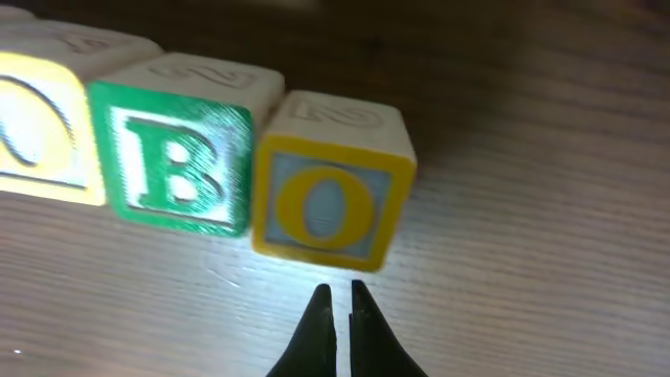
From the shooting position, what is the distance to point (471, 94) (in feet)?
0.278

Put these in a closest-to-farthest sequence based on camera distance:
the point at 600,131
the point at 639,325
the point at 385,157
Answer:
the point at 385,157
the point at 600,131
the point at 639,325

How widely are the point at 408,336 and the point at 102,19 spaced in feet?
0.459

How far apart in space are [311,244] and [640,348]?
0.141 meters

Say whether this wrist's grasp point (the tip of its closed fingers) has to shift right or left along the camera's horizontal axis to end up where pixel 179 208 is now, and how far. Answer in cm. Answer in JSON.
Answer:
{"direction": "left", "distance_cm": 3.1}

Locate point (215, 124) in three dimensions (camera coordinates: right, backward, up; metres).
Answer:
(-0.021, -0.061, 0.011)

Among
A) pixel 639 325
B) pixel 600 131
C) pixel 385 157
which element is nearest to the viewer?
pixel 385 157

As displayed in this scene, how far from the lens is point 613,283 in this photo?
0.368 feet

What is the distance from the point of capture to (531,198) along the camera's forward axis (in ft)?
0.322

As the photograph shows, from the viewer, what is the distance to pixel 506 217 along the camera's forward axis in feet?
0.335

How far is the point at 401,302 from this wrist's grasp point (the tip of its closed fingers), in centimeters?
3.8

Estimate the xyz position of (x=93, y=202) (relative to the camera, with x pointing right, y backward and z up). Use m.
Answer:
(-0.050, -0.071, -0.003)

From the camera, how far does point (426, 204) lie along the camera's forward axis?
10.1 cm

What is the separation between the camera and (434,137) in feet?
0.298

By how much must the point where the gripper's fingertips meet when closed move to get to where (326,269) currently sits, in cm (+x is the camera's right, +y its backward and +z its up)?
(-0.2, -2.3, 0.6)

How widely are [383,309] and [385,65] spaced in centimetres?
8.6

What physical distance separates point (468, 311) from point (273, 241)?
0.286 feet

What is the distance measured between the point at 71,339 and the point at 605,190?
209 mm

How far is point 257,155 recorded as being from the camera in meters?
0.063

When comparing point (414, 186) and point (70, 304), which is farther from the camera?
point (70, 304)

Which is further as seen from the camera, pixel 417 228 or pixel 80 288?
pixel 80 288

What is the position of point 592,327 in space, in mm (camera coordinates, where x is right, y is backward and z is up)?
(95, -123, -51)

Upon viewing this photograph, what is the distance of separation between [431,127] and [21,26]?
0.095 m

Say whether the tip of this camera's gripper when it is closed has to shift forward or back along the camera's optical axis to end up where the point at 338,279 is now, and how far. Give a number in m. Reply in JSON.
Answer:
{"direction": "forward", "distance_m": 0.024}

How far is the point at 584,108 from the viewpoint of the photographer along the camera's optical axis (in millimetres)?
85

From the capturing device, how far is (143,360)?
151mm

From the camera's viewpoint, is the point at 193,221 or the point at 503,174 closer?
the point at 193,221
